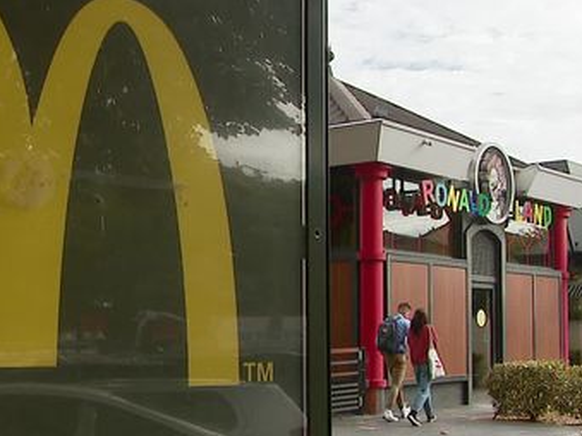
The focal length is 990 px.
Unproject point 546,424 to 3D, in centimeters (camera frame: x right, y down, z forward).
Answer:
(362, 293, 1370)

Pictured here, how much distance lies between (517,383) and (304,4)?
1274 centimetres

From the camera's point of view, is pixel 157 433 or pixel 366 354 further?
pixel 366 354

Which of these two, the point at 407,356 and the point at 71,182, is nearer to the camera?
the point at 71,182

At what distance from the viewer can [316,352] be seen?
202 centimetres

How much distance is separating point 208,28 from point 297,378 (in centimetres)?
71

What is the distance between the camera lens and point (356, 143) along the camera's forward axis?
1519 cm

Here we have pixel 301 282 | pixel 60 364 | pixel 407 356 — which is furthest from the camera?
pixel 407 356

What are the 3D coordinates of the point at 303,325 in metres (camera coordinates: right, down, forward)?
(0.02, 0.22, 2.01)

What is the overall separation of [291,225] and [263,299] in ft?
0.54

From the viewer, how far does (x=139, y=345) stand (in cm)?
178

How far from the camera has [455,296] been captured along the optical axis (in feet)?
57.5

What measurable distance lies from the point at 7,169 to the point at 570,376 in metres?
13.0

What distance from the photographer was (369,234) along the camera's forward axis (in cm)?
1548

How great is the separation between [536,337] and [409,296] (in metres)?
5.04

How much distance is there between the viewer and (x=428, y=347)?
550 inches

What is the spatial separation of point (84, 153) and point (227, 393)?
1.70 feet

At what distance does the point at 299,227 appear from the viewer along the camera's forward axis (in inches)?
79.5

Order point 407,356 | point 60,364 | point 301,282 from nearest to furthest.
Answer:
point 60,364 → point 301,282 → point 407,356

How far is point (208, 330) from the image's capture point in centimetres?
187

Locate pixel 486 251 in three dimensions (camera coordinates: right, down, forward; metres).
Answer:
(3.76, 0.64, 18.80)

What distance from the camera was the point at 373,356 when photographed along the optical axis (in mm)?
15279

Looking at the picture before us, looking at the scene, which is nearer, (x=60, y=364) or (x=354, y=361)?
(x=60, y=364)
